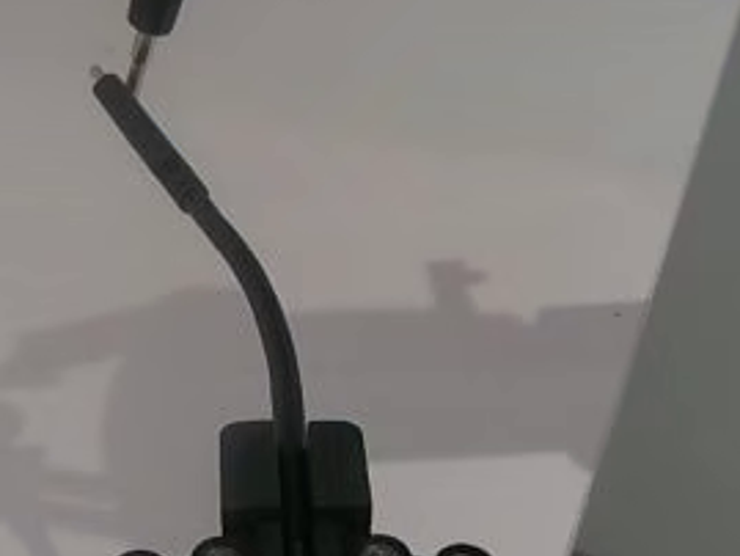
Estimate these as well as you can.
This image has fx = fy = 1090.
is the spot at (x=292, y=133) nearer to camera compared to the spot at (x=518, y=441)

no

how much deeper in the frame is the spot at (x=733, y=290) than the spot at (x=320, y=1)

0.282 m

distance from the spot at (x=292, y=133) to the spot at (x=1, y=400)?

0.148 m

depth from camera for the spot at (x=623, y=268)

0.321 m

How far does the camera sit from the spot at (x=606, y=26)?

0.431 m

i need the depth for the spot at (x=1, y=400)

0.292 m

